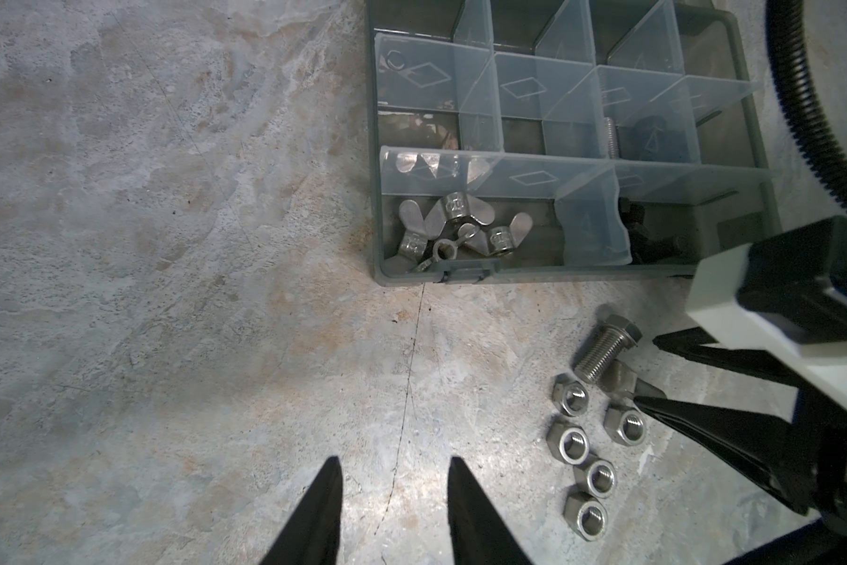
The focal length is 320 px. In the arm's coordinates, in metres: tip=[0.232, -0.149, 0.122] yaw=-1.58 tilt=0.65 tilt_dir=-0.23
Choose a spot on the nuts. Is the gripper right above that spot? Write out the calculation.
Nuts: at (555, 436)
Going straight down, the gripper lands at: (361, 404)
Offset right in the image ≈ 0.135 m
Offset up in the image ≈ -0.024 m
Image right, in the arm's axes = (cos(yaw), sin(yaw)) = (cos(-1.58), sin(-1.58)) = (-0.009, -1.000)
Image up, in the arm's axes = (-sin(yaw), cos(yaw)) = (1.000, -0.009)
Move = offset right · image right + offset up · image up = 0.135 · (-0.009, -1.000) + (-0.024) · (1.000, -0.009) = (-0.025, -0.135) m
Goal = tip + move = (0.232, -0.149) + (-0.025, -0.135) = (0.207, -0.284) m
Distance to move = √((-0.025)² + (-0.135)²) = 0.137 m
Lined up (within 0.02 m)? 0.137 ≥ 0.02, so no
